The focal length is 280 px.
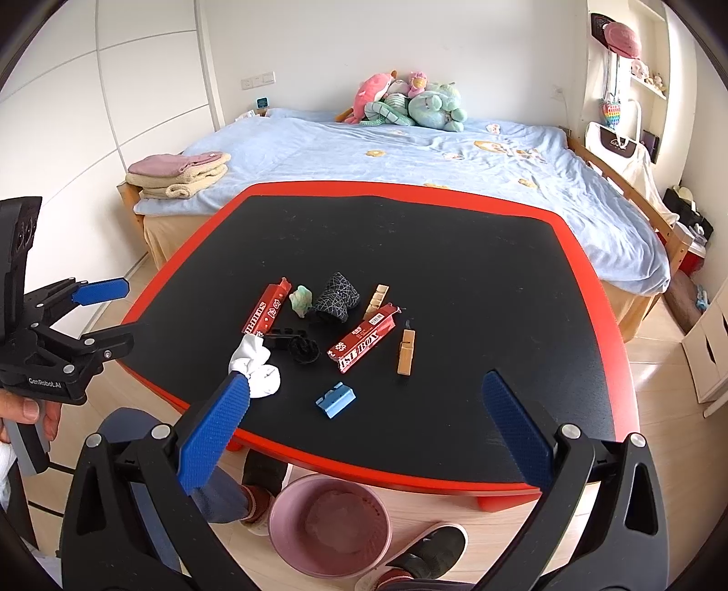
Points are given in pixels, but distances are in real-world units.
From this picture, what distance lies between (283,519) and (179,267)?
0.493 meters

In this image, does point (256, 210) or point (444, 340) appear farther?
point (256, 210)

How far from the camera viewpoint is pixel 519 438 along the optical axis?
0.240 feet

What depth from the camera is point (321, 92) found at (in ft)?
4.495

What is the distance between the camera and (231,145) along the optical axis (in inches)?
37.24

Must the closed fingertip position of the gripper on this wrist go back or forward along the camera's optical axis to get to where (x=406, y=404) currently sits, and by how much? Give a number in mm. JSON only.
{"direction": "forward", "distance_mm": 111}

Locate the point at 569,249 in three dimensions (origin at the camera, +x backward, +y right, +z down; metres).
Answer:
(-0.388, 0.360, -0.079)

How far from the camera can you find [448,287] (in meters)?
0.339

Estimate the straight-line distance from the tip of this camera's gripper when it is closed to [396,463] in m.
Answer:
0.129

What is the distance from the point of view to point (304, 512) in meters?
0.461

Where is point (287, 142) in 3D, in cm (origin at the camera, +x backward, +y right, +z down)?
(-104.0, -32.5, -64.8)

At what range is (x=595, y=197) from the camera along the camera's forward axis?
0.696 metres

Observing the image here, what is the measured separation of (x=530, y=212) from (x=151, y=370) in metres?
0.688

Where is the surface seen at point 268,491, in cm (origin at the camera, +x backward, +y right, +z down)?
(-47.9, -21.0, 43.4)

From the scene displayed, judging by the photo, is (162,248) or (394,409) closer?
(394,409)

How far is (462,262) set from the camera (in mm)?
372

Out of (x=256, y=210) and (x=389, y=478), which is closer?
(x=389, y=478)

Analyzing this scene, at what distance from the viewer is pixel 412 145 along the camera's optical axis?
3.151ft

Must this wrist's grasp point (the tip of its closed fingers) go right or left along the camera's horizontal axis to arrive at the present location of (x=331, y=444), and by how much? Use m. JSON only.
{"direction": "left", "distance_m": 0.028}

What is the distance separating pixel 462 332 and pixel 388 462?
15.8 cm

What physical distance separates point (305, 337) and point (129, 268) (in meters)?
1.549

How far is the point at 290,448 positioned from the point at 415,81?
1.557 m

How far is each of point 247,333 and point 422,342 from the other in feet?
0.595

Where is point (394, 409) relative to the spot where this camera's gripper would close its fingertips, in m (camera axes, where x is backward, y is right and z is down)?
(-0.108, 0.027, 0.067)

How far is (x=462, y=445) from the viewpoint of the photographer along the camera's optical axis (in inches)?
8.13

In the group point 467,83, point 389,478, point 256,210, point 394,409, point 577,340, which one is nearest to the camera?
point 389,478

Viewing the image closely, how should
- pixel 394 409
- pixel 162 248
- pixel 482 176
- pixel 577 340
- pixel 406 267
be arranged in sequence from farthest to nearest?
pixel 162 248
pixel 482 176
pixel 406 267
pixel 577 340
pixel 394 409
